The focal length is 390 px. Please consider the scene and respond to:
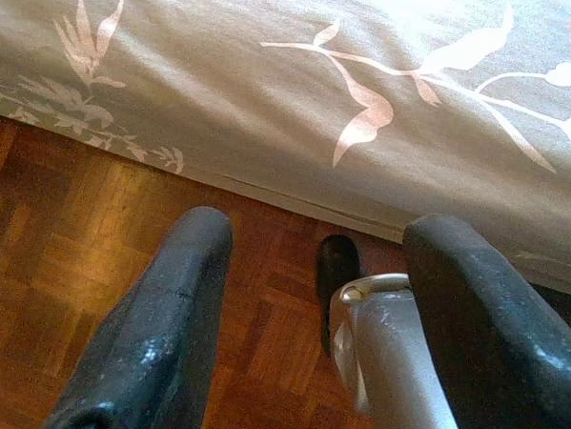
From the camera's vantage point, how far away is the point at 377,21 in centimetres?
22.3

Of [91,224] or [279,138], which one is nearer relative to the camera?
[279,138]

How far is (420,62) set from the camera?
0.22 m

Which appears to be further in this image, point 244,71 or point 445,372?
point 244,71

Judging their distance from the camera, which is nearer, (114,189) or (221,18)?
(221,18)

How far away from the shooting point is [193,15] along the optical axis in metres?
0.23

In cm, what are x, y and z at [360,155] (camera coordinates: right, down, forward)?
(5.0, -3.9, 24.8)

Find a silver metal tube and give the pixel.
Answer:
(395, 373)

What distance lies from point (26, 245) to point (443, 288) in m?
0.80

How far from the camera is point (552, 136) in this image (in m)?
0.22

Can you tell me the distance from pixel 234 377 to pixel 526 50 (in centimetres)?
62.7

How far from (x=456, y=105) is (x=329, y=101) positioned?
7.6 cm

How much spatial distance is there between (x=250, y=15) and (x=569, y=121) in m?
0.20

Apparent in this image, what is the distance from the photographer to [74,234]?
2.250 ft

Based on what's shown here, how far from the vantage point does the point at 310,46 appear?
0.23 m

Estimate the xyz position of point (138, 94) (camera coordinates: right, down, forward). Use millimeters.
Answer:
(-103, -85, 269)

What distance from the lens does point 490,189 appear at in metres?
0.24

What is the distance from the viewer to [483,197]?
0.798 ft
